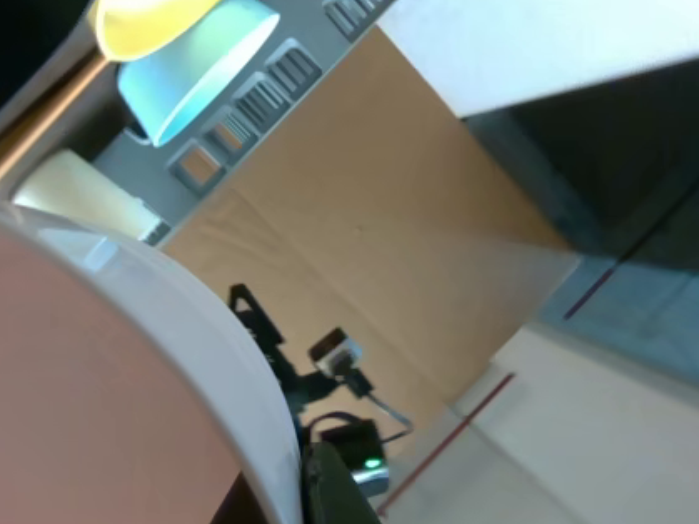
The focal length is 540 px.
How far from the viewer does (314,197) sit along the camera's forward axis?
3.787 ft

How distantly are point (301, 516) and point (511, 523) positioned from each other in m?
1.755

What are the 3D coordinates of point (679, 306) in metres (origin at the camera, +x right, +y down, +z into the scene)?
(1.015, 0.139, 1.794)

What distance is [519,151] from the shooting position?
56.58 inches

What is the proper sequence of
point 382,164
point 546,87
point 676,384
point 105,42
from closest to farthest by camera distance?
point 105,42
point 546,87
point 382,164
point 676,384

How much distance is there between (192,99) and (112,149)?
0.089 meters

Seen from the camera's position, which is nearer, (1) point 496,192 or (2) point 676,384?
(1) point 496,192

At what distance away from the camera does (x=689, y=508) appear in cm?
139.2

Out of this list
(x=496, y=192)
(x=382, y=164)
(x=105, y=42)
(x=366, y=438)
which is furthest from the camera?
(x=496, y=192)

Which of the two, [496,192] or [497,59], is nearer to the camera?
[497,59]

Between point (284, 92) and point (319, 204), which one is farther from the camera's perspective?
point (319, 204)

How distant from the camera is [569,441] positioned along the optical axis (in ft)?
5.472

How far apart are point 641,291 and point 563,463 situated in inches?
25.68

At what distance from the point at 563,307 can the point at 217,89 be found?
6.017 ft

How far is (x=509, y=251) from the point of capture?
4.725 ft

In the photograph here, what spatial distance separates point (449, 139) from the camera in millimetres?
1278

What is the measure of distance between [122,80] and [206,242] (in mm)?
779

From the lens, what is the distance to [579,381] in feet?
5.848

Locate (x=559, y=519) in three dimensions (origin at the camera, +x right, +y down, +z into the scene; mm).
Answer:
(575, 713, 1544)

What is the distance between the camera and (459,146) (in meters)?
1.295

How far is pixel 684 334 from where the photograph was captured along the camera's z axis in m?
1.717

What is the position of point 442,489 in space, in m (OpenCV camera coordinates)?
(0.303, 0.751, 1.808)

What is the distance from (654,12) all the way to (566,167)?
0.991 metres
